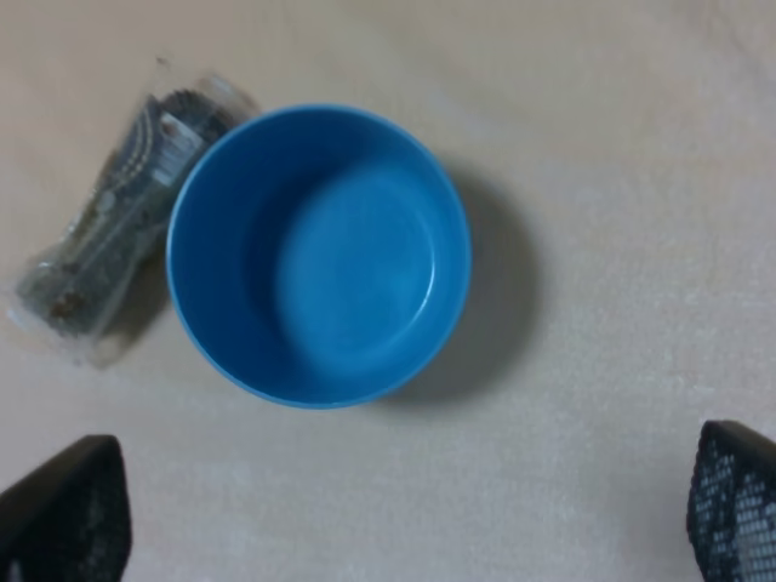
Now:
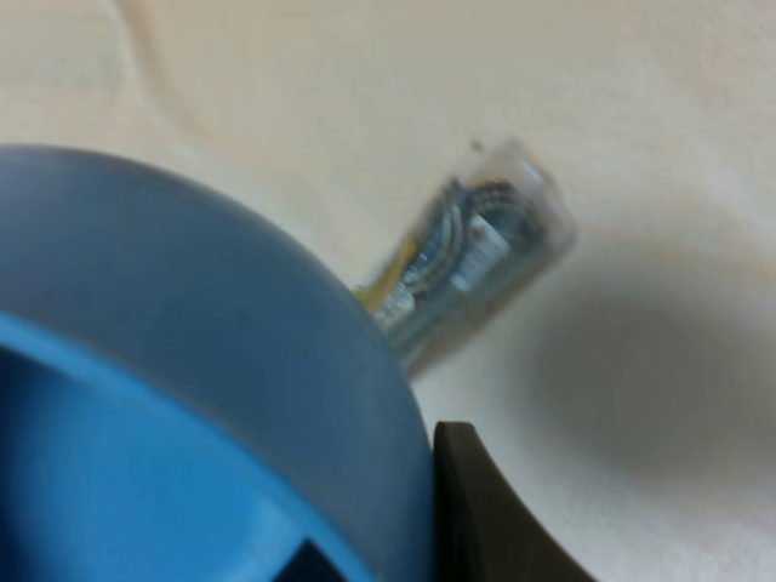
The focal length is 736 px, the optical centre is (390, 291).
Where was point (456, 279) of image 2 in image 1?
[157, 174]
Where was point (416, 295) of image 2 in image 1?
[118, 192]
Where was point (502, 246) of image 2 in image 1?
[196, 140]
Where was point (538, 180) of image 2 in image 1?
[236, 99]
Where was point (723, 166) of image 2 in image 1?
[386, 62]
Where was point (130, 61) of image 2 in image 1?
out of view
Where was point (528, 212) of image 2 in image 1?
[218, 113]
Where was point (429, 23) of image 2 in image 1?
out of view
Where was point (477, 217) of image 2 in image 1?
[166, 115]
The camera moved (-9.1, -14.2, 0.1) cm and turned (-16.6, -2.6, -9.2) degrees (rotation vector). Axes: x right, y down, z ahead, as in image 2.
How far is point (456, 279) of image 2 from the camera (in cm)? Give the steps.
Match in image 1: (157, 174)
Lens distortion: small
Without the rotation = (157, 174) rotated by (16.6, 2.6, 9.2) degrees = (213, -96)
Disparity in y = -96 − 279 = -375 px
Pixels from centre = -96 − 291 = -387 px
Depth = (focal length × move down − pixels from centre × move ahead) / disparity = (736 × (-14.2) − (-387) × 0.1) / (-375) = (-10451.2 − (-38.7)) / (-375) = -10412.5 / (-375) = 27.8 cm
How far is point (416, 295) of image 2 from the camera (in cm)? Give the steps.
Match in image 1: (118, 192)
Lens distortion: small
Without the rotation = (118, 192) rotated by (16.6, 2.6, 9.2) degrees = (170, -81)
Disparity in y = -81 − 295 = -376 px
Pixels from centre = -81 − 291 = -372 px
Depth = (focal length × move down − pixels from centre × move ahead) / disparity = (736 × (-14.2) − (-372) × 0.1) / (-376) = (-10451.2 − (-37.2)) / (-376) = -10414 / (-376) = 27.7 cm
